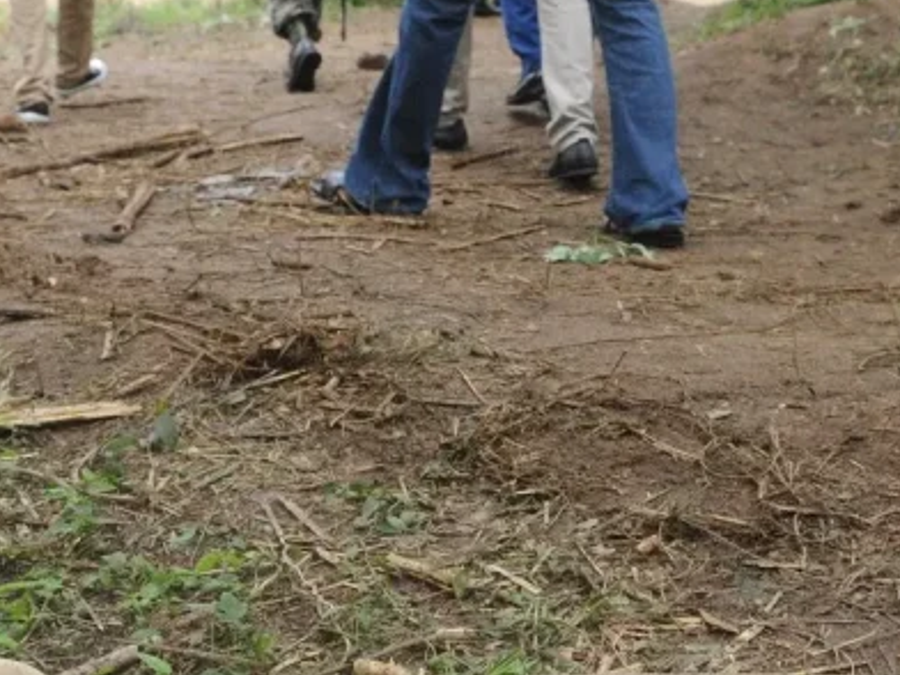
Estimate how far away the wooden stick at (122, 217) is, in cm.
523.2
